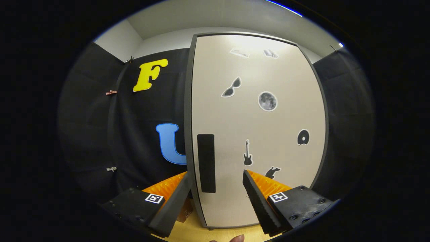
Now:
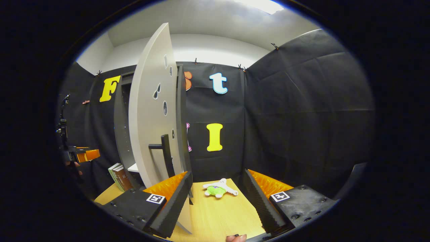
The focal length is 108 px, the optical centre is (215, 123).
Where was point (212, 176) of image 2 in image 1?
hidden
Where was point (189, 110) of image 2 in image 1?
hidden
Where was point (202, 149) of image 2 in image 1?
hidden
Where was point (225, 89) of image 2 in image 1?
hidden
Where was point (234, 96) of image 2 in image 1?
hidden
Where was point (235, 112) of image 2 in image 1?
hidden
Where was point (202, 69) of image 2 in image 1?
hidden
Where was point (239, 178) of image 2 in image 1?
hidden
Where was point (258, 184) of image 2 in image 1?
on the gripper
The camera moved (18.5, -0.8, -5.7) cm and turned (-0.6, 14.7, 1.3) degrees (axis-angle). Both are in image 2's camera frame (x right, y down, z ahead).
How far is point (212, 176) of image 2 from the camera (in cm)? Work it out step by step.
Same point in image 1: hidden, so can't triangulate
Depth by eye ≈ 111.7 cm
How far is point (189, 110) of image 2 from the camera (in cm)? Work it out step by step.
Same point in image 1: hidden, so can't triangulate
Depth by eye ≈ 101.3 cm
